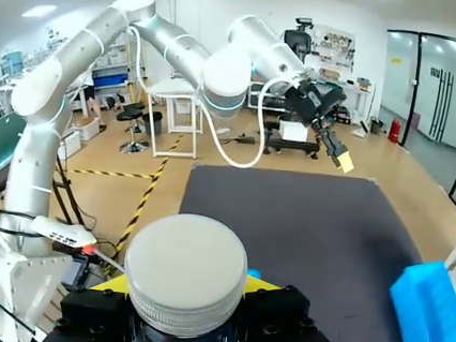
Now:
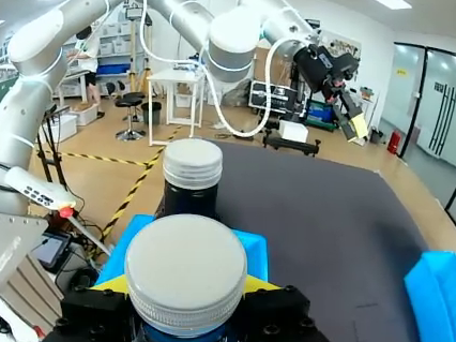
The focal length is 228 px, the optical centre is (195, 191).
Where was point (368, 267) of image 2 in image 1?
[356, 281]
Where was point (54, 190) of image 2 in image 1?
[76, 232]
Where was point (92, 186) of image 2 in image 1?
[101, 201]
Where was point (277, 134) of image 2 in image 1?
[278, 135]
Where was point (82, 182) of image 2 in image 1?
[91, 199]
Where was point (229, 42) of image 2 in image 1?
[222, 87]
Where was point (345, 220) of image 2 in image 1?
[337, 237]
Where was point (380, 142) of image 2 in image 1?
[381, 131]
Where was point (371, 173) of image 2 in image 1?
[367, 181]
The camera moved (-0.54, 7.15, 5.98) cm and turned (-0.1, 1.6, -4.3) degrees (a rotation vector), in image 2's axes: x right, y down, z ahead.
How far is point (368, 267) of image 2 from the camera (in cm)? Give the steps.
Match in image 1: (356, 281)
Lens distortion: too large to triangulate
Estimated depth ≈ 30.7 cm
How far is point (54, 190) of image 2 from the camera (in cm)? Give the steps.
Match in image 1: (76, 232)
Lens distortion: too large to triangulate
Estimated depth ≈ 38.1 cm
